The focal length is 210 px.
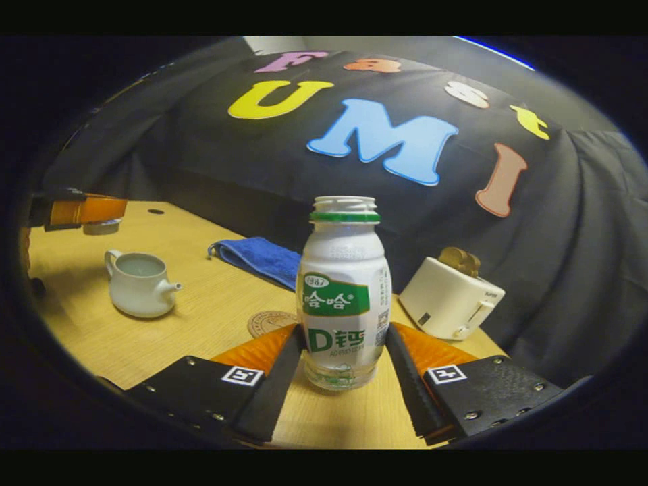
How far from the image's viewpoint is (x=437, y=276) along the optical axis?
14.52 inches

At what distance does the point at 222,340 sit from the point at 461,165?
0.666 metres

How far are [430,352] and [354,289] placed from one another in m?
0.063

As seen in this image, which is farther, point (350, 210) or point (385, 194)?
point (385, 194)

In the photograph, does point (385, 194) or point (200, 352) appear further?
point (385, 194)

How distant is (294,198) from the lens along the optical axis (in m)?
0.556

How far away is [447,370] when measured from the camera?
59 millimetres

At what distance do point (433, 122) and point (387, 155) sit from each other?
8.32 inches

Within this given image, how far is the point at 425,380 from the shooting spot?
2.38 inches

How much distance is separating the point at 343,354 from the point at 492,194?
0.614 meters

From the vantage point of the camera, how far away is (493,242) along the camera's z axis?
43.4cm

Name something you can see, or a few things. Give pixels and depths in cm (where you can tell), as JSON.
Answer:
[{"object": "round coaster", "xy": [271, 322]}, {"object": "white teapot", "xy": [137, 291]}, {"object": "water bottle", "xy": [344, 290]}, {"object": "wooden table", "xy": [201, 317], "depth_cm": 19.9}, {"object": "teapot lid", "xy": [101, 227]}]

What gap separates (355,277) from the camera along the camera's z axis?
0.105m

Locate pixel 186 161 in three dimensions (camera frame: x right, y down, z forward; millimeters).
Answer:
(-517, -364, 560)

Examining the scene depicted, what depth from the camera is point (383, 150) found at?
1.547ft

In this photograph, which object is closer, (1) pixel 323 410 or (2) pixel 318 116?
(1) pixel 323 410

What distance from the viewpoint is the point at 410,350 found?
93mm

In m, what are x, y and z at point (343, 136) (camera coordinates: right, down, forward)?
(0.050, -0.335, 0.486)
